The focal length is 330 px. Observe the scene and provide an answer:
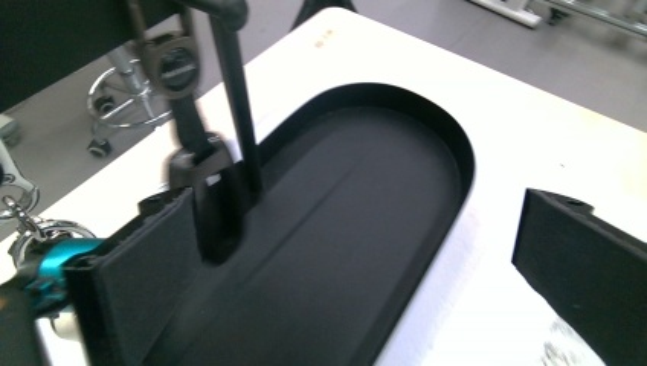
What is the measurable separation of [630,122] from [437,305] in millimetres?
1488

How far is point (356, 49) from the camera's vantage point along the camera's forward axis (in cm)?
40.6

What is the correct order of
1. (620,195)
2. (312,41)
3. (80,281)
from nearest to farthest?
1. (80,281)
2. (620,195)
3. (312,41)

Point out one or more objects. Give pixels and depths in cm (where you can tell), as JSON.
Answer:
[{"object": "dark stand", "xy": [217, 221]}, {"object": "black tray", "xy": [426, 115], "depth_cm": 30.0}]

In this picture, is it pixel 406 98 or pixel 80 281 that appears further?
pixel 406 98

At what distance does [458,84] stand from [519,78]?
1.211 m

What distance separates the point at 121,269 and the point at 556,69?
1.743m

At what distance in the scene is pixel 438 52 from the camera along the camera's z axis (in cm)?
40.7

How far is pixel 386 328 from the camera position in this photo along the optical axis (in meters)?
0.213

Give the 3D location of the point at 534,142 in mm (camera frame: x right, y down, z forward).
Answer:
(213, -41, 332)

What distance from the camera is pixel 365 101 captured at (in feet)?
1.035

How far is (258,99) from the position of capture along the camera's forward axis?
1.154 feet

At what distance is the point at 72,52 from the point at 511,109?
15.11 inches

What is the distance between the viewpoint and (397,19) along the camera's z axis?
5.189 feet

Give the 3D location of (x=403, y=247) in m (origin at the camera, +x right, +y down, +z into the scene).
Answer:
(0.059, 0.048, 0.245)

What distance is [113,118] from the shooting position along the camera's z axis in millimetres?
1091

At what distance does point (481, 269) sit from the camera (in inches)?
9.39

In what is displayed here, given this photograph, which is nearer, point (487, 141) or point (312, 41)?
point (487, 141)
